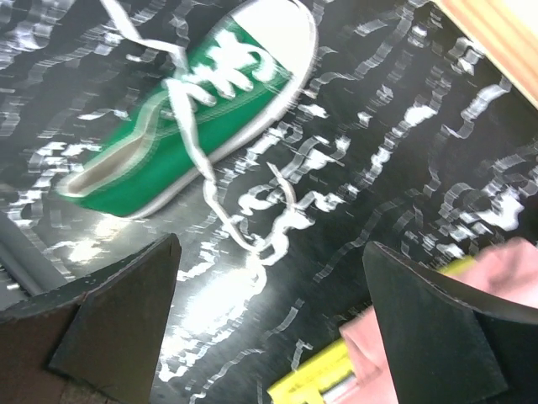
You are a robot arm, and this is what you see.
How far forward along the tool axis does the shoe at (198, 104) sit relative to the gripper's fingertips? A rough figure will do. Write numbers in words.
Six inches.
can u tell if the shoe at (198, 104) is left or right of gripper
Left.
